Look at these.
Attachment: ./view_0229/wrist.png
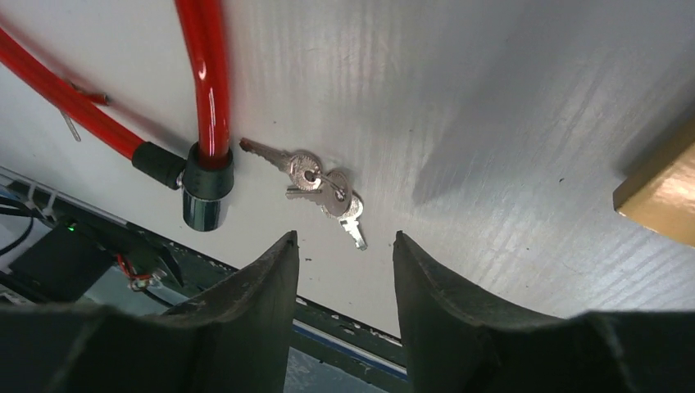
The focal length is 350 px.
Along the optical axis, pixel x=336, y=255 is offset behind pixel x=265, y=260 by 10 cm.
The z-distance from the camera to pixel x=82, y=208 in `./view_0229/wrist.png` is 33 cm.
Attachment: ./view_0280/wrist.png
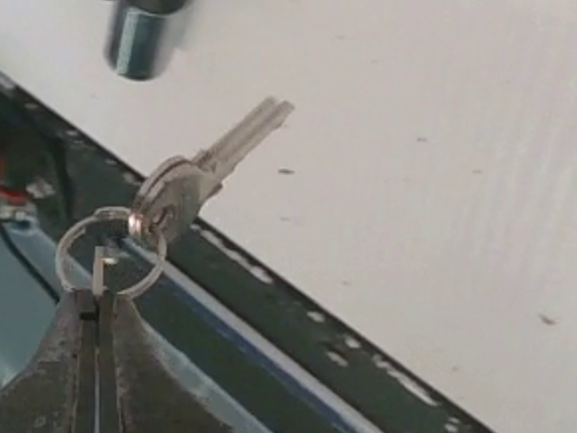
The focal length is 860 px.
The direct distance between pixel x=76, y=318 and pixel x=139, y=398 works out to 3 cm.
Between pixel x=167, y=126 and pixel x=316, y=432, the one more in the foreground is pixel x=167, y=126.
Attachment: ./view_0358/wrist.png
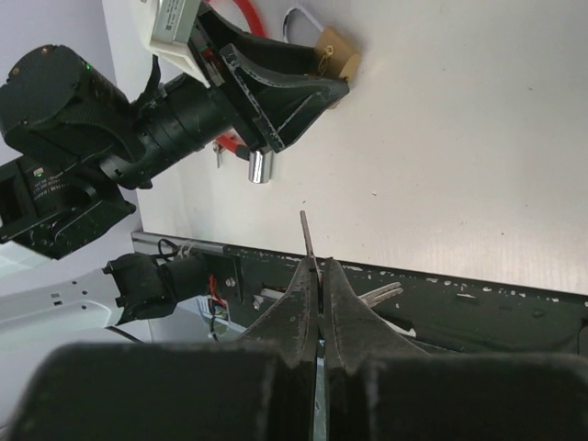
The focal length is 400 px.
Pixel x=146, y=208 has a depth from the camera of 79 cm.
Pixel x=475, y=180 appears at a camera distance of 29 cm.
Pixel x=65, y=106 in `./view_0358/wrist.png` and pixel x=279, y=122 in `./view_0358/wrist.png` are 15 cm apart.
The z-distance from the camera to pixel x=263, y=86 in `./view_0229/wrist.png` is 14 cm.
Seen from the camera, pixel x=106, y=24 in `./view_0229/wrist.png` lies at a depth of 15 cm.
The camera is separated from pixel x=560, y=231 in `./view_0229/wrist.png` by 13 cm.
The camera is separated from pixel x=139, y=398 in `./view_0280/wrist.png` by 9 cm.
